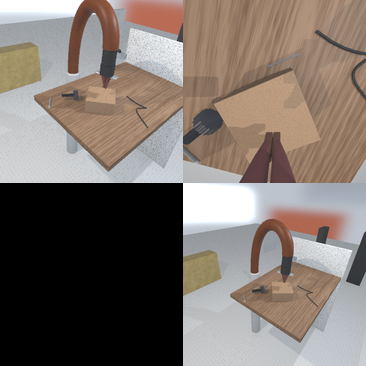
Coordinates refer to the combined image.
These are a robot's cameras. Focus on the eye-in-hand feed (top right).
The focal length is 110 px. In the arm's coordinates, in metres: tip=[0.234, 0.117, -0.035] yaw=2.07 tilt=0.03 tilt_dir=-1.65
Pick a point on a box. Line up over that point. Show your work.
Box: pixel (268, 113)
Going straight down, the gripper lands at: (275, 119)
Offset right in the image ≈ -0.009 m
Offset up in the image ≈ 0.010 m
Image right, in the arm's axes = (cos(yaw), sin(yaw)) = (cos(2.07), sin(2.07)) = (-0.479, 0.878)
Image up, in the arm's axes = (-sin(yaw), cos(yaw)) = (-0.878, -0.479)
Move = offset right × image right + offset up × image up = -0.009 × (-0.479, 0.878) + 0.010 × (-0.878, -0.479) = (-0.004, -0.013) m
Goal = tip + move = (0.234, 0.117) + (-0.004, -0.013) = (0.230, 0.104) m
Length of the move = √((-0.004)² + (-0.013)²) = 0.014 m
Lined up to begin with (within 0.02 m)? 0.014 < 0.02, so yes
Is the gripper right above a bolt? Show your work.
Bolt: pixel (203, 125)
Going straight down, the gripper lands at: (275, 119)
Offset right in the image ≈ -0.127 m
Offset up in the image ≈ -0.022 m
Image right, in the arm's axes = (cos(yaw), sin(yaw)) = (cos(2.07), sin(2.07)) = (-0.479, 0.878)
Image up, in the arm's axes = (-sin(yaw), cos(yaw)) = (-0.878, -0.479)
Move = offset right × image right + offset up × image up = -0.127 × (-0.479, 0.878) + (-0.022) × (-0.878, -0.479) = (0.080, -0.101) m
Goal = tip + move = (0.234, 0.117) + (0.080, -0.101) = (0.314, 0.016) m
Length of the move = √(0.080² + (-0.101)²) = 0.129 m
Lined up (within 0.02 m)? 0.129 ≥ 0.02, so no
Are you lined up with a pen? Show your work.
Pen: pixel (185, 151)
Going straight down, the gripper lands at: (275, 119)
Offset right in the image ≈ -0.217 m
Offset up in the image ≈ -0.118 m
Image right, in the arm's axes = (cos(yaw), sin(yaw)) = (cos(2.07), sin(2.07)) = (-0.479, 0.878)
Image up, in the arm's axes = (-sin(yaw), cos(yaw)) = (-0.878, -0.479)
Move = offset right × image right + offset up × image up = -0.217 × (-0.479, 0.878) + (-0.118) × (-0.878, -0.479) = (0.208, -0.134) m
Goal = tip + move = (0.234, 0.117) + (0.208, -0.134) = (0.442, -0.017) m
Length of the move = √(0.208² + (-0.134)²) = 0.247 m
Lined up (within 0.02 m)? 0.247 ≥ 0.02, so no
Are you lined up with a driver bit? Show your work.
Driver bit: pixel (283, 60)
Going straight down, the gripper lands at: (275, 119)
Offset right in the image ≈ 0.015 m
Offset up in the image ≈ 0.090 m
Image right, in the arm's axes = (cos(yaw), sin(yaw)) = (cos(2.07), sin(2.07)) = (-0.479, 0.878)
Image up, in the arm's axes = (-sin(yaw), cos(yaw)) = (-0.878, -0.479)
Move = offset right × image right + offset up × image up = 0.015 × (-0.479, 0.878) + 0.090 × (-0.878, -0.479) = (-0.086, -0.030) m
Goal = tip + move = (0.234, 0.117) + (-0.086, -0.030) = (0.148, 0.087) m
Length of the move = √((-0.086)² + (-0.030)²) = 0.091 m
Lined up (within 0.02 m)? 0.091 ≥ 0.02, so no
